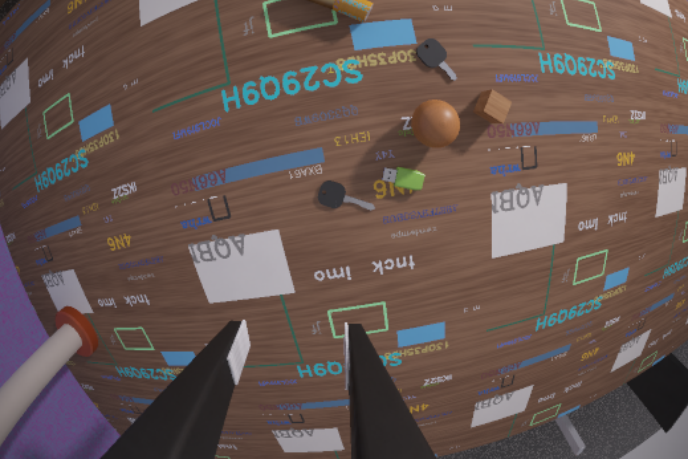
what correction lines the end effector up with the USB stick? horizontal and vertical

83 mm right; 52 mm up

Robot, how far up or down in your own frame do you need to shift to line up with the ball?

103 mm up

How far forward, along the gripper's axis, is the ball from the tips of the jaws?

121 mm

